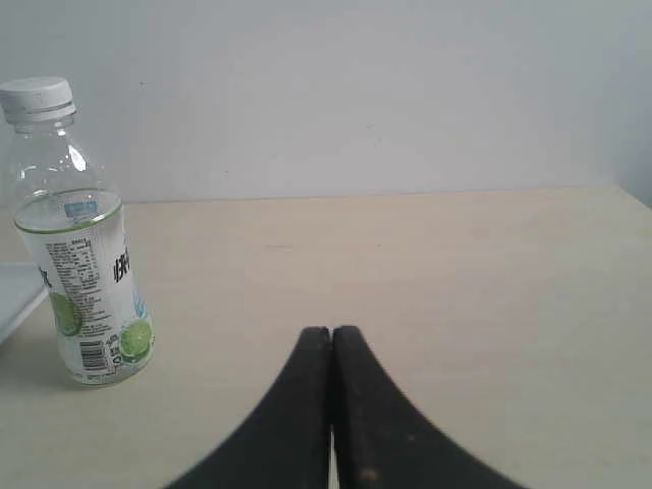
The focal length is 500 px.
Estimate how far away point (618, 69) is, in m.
0.610
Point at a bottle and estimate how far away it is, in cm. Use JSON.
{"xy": [83, 256], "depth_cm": 33.2}
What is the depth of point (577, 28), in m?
0.586
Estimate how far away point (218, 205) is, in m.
0.647
